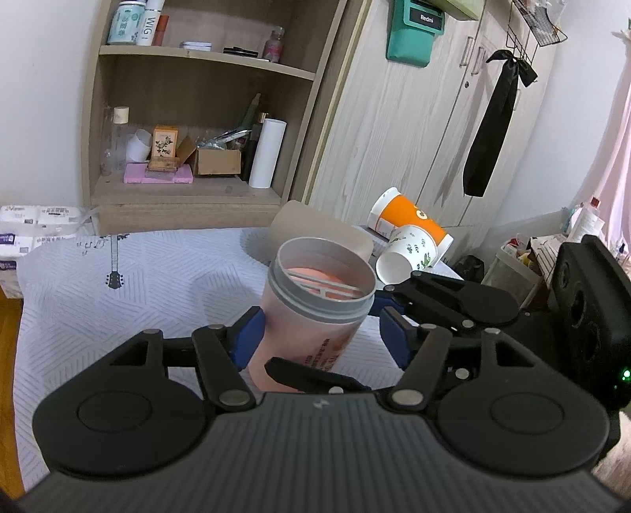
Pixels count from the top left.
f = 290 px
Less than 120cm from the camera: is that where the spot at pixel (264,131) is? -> yes
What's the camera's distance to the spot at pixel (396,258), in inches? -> 14.1in
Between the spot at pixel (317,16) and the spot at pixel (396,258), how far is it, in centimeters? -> 60.2cm
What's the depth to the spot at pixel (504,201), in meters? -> 1.289m
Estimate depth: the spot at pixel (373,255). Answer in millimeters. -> 425mm
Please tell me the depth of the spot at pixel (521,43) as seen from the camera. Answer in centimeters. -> 70.8cm
